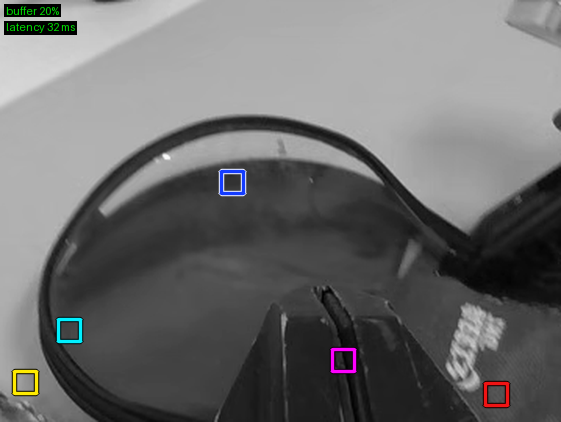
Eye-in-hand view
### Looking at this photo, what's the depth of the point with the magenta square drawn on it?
Maybe 7.1 centimetres.

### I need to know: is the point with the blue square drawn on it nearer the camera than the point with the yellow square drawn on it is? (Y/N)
N

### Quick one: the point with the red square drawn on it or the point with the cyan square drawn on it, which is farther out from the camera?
The point with the cyan square drawn on it is deeper.

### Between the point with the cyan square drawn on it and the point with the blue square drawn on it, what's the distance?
11.4 centimetres or so.

